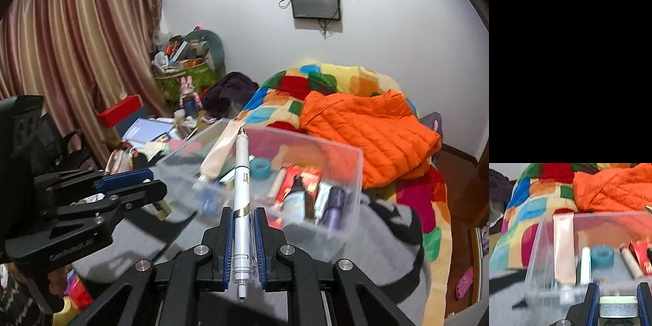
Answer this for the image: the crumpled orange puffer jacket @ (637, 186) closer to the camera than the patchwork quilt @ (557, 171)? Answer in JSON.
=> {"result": true}
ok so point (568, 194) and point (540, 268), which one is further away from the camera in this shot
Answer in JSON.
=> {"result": "point (568, 194)"}
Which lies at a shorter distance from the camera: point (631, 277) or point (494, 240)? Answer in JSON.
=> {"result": "point (631, 277)"}
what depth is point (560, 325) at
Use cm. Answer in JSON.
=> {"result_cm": 8.2}
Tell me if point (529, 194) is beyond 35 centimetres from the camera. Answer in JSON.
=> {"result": true}
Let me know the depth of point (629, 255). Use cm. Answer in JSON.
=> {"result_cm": 30.2}
